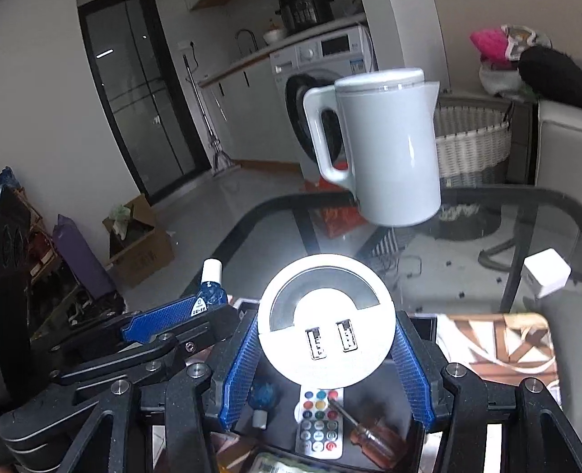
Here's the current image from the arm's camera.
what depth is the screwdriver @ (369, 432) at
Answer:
17 centimeters.
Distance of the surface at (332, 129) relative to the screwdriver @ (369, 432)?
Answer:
121 centimeters.
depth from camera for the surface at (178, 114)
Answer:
221 centimeters.
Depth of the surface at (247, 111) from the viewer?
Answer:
194 centimeters.
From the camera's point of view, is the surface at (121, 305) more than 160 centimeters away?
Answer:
No.
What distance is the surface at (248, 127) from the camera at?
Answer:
206 centimeters.
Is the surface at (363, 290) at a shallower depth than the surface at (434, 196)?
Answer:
Yes.
